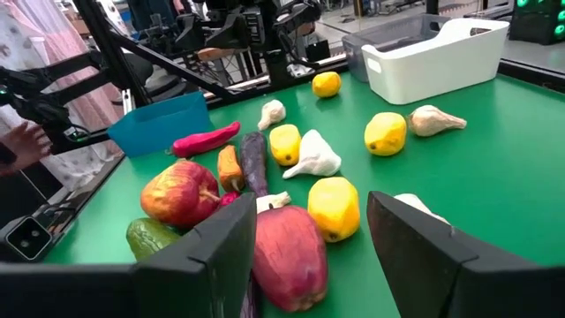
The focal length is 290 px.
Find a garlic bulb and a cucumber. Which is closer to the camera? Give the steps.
Garlic bulb: pixel (430, 120), depth ≈ 36.3 cm
Cucumber: pixel (150, 235), depth ≈ 28.8 cm
Comparison: 28.8 < 36.3
Closer: cucumber
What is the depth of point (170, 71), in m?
0.70
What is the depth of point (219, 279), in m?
0.07
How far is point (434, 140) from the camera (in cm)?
37.0
